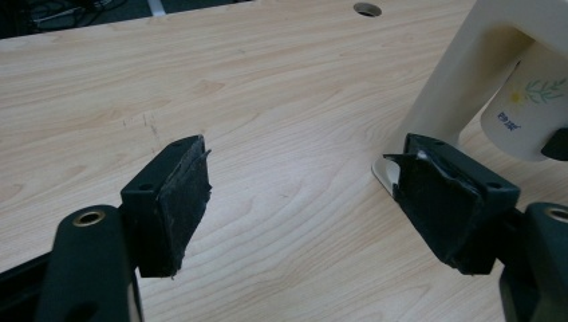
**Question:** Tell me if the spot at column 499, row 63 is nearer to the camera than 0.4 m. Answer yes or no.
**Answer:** yes

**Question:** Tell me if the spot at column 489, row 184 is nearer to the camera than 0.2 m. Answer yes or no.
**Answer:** yes

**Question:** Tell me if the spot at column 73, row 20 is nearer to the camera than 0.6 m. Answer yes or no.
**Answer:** no

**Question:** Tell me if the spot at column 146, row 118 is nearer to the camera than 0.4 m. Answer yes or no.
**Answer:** yes

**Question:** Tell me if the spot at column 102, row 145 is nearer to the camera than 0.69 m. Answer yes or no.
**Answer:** yes

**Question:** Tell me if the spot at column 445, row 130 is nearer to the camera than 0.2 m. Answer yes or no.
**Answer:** no

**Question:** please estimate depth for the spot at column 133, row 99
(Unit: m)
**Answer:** 0.327 m

